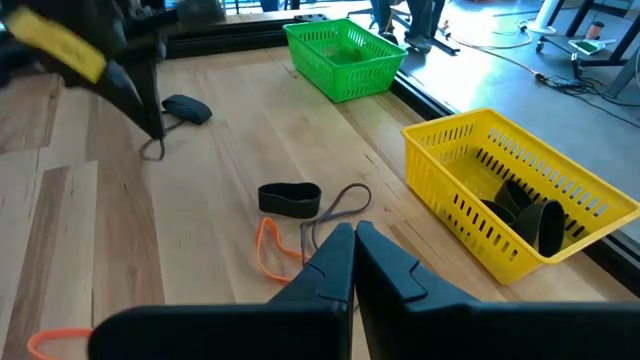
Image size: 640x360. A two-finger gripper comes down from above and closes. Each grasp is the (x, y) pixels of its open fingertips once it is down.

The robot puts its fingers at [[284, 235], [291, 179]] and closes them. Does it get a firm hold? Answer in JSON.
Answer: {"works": true}

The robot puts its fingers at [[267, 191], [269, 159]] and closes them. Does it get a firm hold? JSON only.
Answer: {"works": false, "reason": "misses"}

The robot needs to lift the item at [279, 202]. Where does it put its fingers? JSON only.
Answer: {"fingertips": [[285, 236], [298, 177]]}

